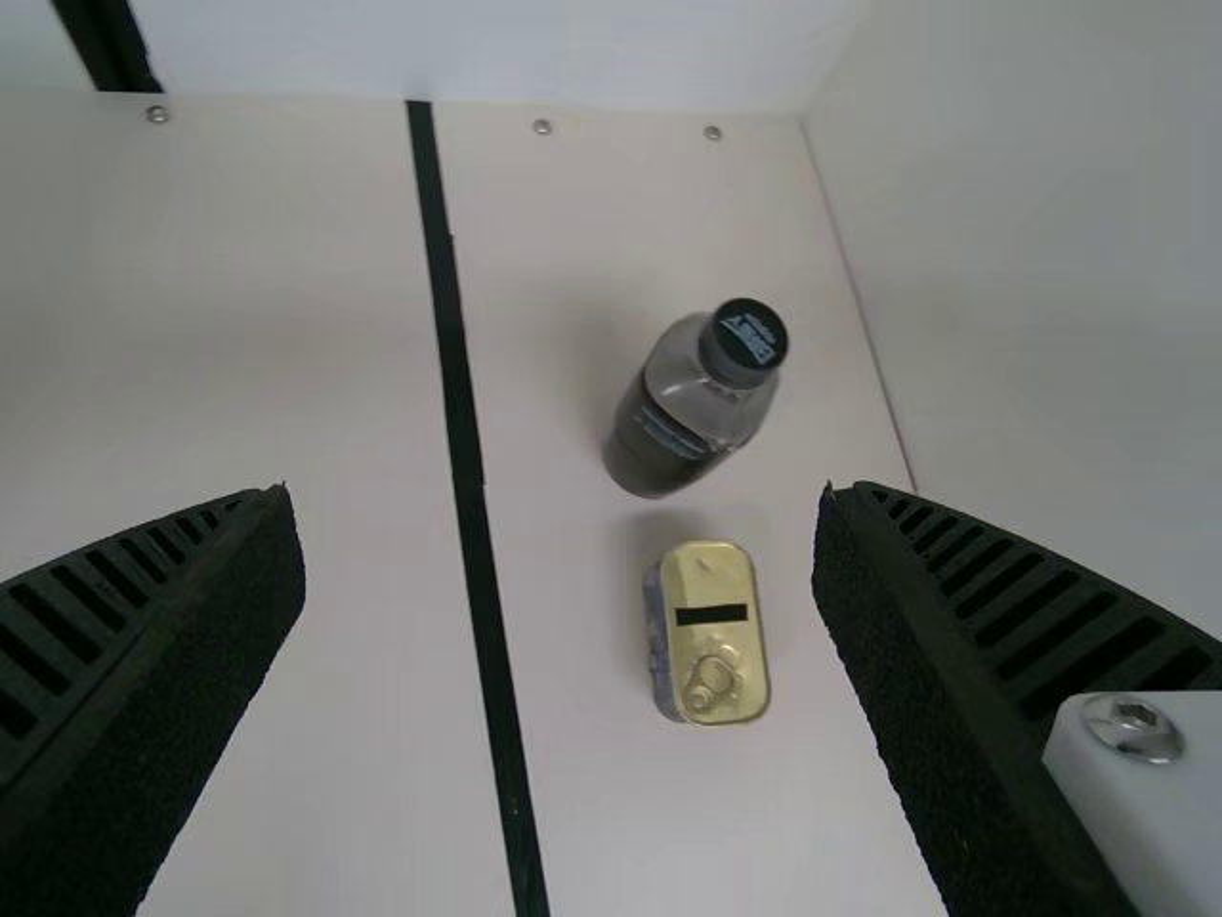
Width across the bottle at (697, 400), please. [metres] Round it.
0.06 metres
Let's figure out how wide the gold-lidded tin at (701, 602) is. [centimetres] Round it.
6 centimetres
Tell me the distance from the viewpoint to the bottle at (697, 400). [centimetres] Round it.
36 centimetres
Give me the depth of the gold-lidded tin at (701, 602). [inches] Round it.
17 inches
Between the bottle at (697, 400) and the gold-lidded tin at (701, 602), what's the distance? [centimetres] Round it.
12 centimetres
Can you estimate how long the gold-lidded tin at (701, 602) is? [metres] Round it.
0.10 metres
